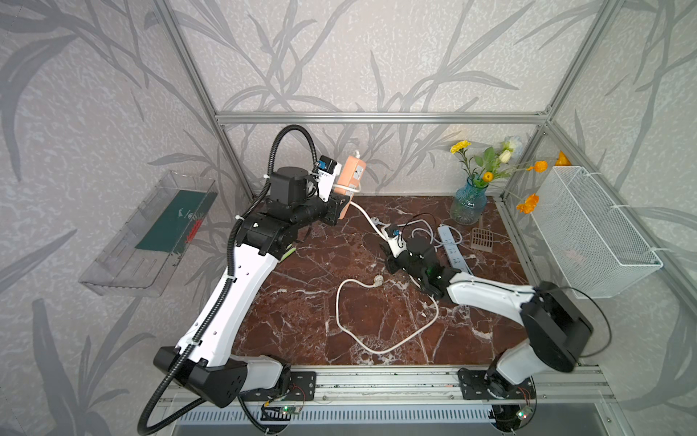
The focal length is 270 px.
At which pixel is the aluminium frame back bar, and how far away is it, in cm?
(329, 118), 136.8 cm
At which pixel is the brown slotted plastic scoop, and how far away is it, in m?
(481, 238), 1.051 m
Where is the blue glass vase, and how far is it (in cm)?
(468, 205), 104.8 cm
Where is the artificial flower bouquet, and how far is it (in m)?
(483, 170), 1.023 m
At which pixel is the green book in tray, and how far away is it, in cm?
(173, 230), 68.1 cm
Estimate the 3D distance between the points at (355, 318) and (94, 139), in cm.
79.2
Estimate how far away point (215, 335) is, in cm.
39.2
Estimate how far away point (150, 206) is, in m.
0.700
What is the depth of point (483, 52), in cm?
82.4
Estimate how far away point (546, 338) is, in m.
0.442
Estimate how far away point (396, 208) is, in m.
1.185
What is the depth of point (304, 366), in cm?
80.3
